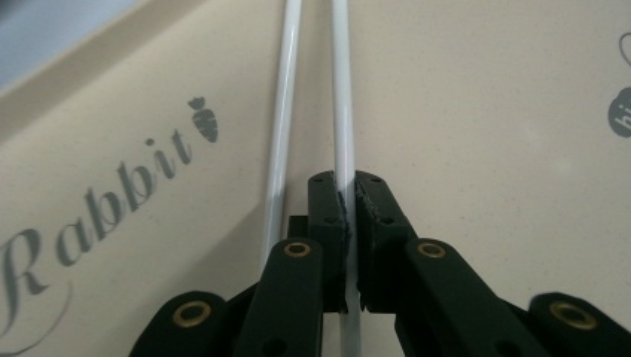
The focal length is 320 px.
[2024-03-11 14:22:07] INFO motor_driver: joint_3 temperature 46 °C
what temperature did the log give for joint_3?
the log gave 46 °C for joint_3.

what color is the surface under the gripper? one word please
beige

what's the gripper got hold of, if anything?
a thin white rod

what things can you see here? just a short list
white rod, its shadow or reflection, black gripper, printed surface

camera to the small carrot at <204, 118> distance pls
0.128 m

